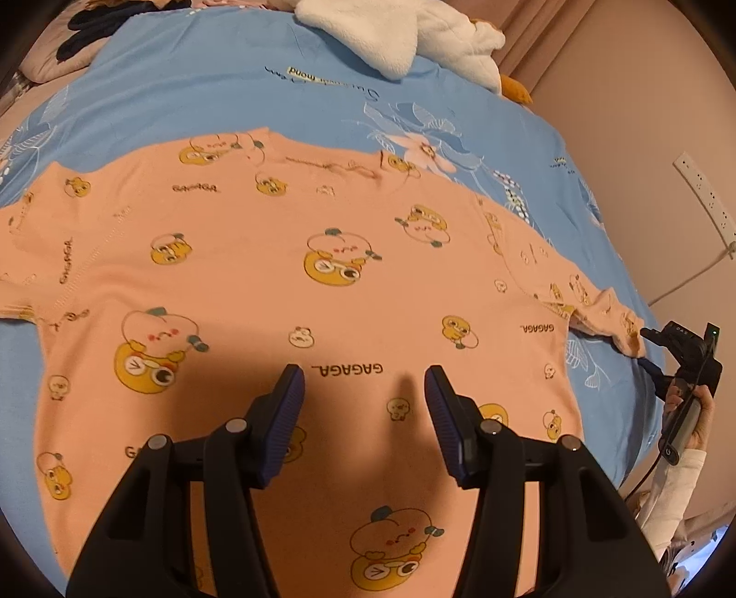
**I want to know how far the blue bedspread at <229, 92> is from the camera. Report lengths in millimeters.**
221

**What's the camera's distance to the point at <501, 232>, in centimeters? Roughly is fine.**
24

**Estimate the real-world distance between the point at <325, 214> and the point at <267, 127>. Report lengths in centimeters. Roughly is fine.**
13

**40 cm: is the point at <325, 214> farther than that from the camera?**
No.

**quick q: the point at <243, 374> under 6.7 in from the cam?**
Yes.

